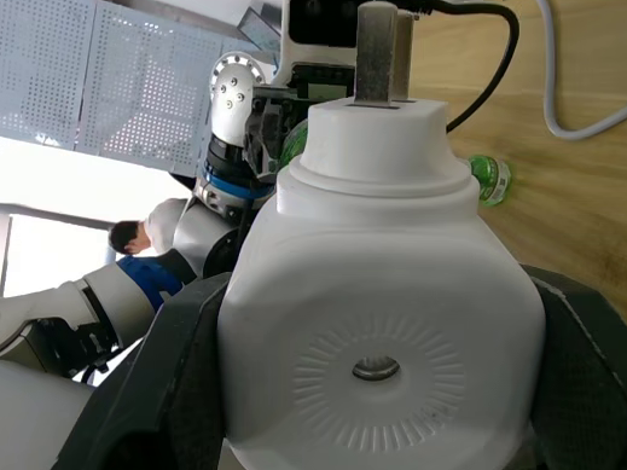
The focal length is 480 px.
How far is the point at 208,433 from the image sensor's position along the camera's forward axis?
77 mm

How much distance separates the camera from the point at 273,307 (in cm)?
7.5

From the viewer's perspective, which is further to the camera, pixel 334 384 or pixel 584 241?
pixel 584 241

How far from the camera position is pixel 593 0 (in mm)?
375

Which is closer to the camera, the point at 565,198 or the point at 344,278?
the point at 344,278

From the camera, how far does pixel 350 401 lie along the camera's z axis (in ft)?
0.277

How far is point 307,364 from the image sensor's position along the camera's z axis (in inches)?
3.16

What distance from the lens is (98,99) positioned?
59.90 inches

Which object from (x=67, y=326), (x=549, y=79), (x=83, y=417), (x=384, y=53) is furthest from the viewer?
(x=549, y=79)

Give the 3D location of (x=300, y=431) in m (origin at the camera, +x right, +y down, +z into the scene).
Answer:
(-0.002, 0.036, 0.086)

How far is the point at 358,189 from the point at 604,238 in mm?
327

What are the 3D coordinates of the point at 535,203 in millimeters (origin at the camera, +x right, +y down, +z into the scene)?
(192, -27, 400)

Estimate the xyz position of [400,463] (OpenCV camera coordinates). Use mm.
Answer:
(16, 43, 88)

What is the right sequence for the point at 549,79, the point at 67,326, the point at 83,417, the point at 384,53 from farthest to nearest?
1. the point at 549,79
2. the point at 67,326
3. the point at 384,53
4. the point at 83,417

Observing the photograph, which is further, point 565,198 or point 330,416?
point 565,198

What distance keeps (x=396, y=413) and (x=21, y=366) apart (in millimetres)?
285

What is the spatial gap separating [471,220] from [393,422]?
0.039 meters

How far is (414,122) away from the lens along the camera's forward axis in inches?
2.89

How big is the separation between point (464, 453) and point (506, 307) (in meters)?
0.032

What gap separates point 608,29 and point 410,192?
1.262 ft

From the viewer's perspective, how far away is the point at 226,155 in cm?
36.4

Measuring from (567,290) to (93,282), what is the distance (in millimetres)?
347

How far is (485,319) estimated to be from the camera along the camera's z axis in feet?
0.245
